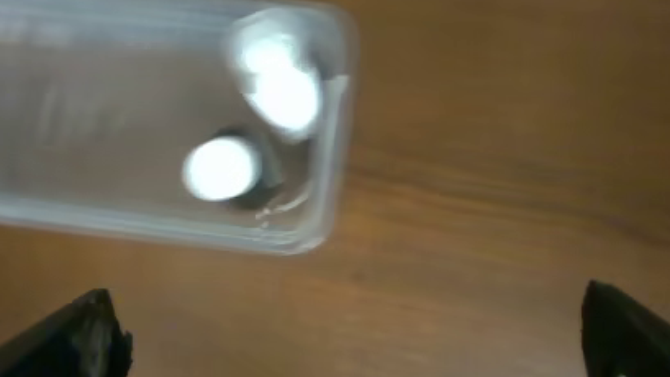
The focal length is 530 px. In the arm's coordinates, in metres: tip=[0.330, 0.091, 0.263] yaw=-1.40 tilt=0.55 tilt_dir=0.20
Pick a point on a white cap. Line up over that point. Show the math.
White cap: pixel (223, 161)
Going straight down, the gripper lands at: (338, 222)
Gap right in the picture ≈ -0.058 m
Gap up in the picture ≈ 0.036 m
Picture right, in the arm's axes = (cos(yaw), sin(yaw)) = (cos(-1.40), sin(-1.40)) = (0.170, -0.985)
Picture up, in the arm's axes = (-sin(yaw), cos(yaw)) = (0.985, 0.170)
Move = gap right × picture right + gap up × picture up = -0.058 × (0.170, -0.985) + 0.036 × (0.985, 0.170) = (0.026, 0.063) m
Goal = tip + move = (0.330, 0.091) + (0.026, 0.063) = (0.356, 0.154) m
Length of the move = √(0.026² + 0.063²) = 0.068 m
Lined up to begin with (within 0.02 m)? 0.068 ≥ 0.02, so no
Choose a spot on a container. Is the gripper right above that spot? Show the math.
Container: pixel (23, 90)
Going straight down, the gripper lands at: (338, 222)
Gap right in the picture ≈ -0.231 m
Gap up in the picture ≈ 0.094 m
Picture right, in the arm's axes = (cos(yaw), sin(yaw)) = (cos(-1.40), sin(-1.40)) = (0.170, -0.985)
Picture up, in the arm's axes = (-sin(yaw), cos(yaw)) = (0.985, 0.170)
Move = gap right × picture right + gap up × picture up = -0.231 × (0.170, -0.985) + 0.094 × (0.985, 0.170) = (0.053, 0.244) m
Goal = tip + move = (0.330, 0.091) + (0.053, 0.244) = (0.383, 0.335) m
Length of the move = √(0.053² + 0.244²) = 0.250 m
Lined up (within 0.02 m)? 0.250 ≥ 0.02, so no
